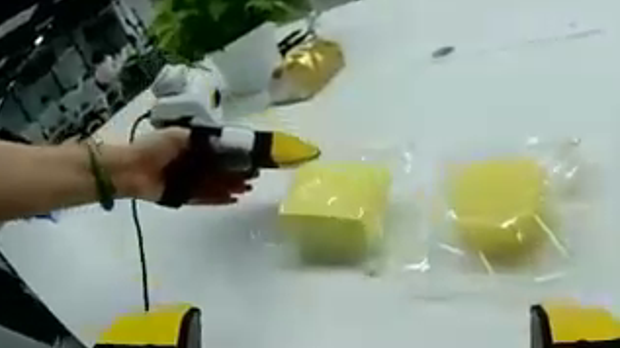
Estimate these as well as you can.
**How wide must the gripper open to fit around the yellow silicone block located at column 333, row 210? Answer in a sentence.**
To fit around the yellow silicone block located at column 333, row 210, the fingers should spread 9.4 cm.

